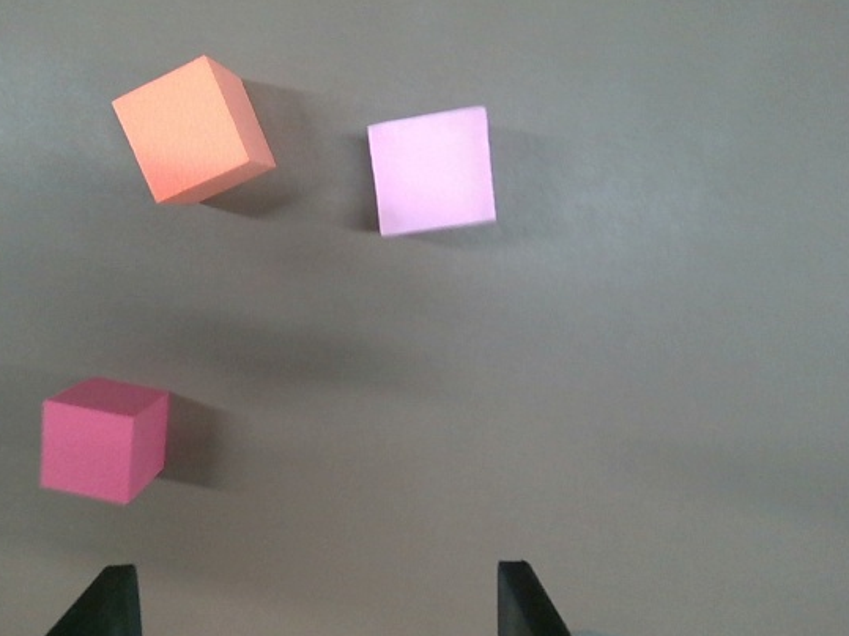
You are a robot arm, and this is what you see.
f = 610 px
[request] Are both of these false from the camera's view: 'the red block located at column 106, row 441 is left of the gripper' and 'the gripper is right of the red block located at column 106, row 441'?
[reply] no
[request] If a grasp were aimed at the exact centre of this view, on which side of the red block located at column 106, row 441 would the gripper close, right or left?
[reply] right
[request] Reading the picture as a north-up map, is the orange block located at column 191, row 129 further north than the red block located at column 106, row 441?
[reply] yes
